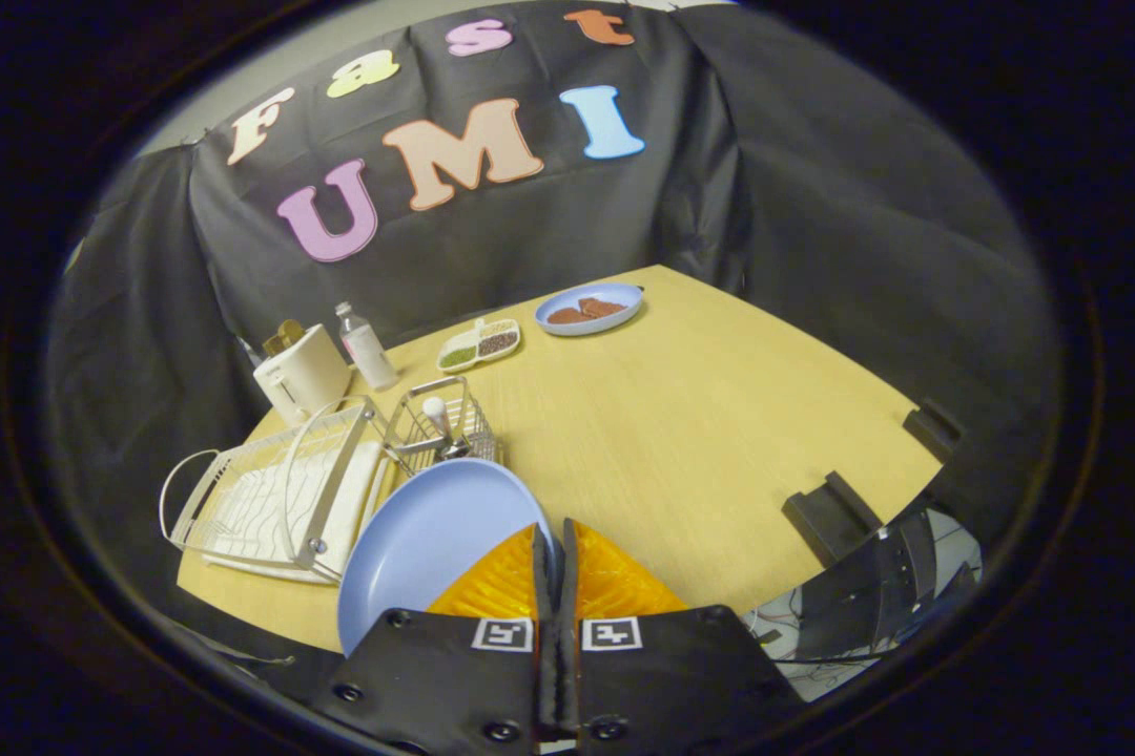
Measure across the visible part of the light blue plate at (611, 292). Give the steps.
Actual span ≈ 20.1 cm
Edges: (536, 319), (642, 298)
Span in pixels = √((642 - 536)² + (319 - 298)²) = 108 px
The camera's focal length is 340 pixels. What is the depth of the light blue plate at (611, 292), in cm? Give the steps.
Distance from the camera = focal length × actual span / span in pixels = 340 × 20.1 / 108 = 63.3 cm
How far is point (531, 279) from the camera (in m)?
0.842
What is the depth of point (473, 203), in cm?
70.8
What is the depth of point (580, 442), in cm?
35.8
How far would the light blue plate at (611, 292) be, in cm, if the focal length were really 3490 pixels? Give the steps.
Distance from the camera = focal length × actual span / span in pixels = 3490 × 20.1 / 108 = 649.5 cm
